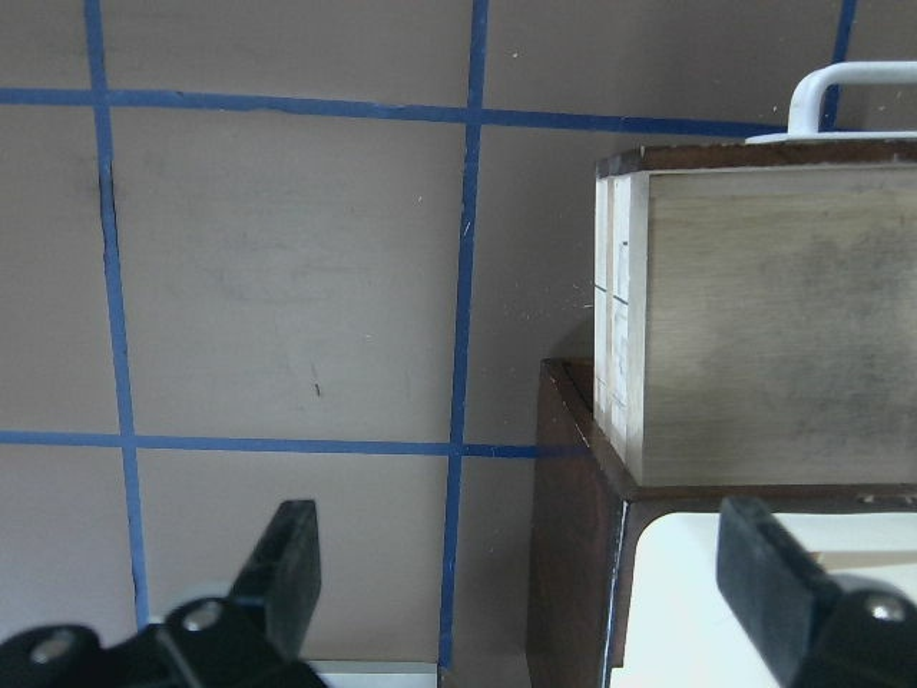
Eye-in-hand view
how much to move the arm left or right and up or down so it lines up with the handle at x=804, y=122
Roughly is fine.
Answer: The offset is 13 centimeters to the right and 10 centimeters up.
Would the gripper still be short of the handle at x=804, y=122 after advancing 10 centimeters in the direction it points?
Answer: yes
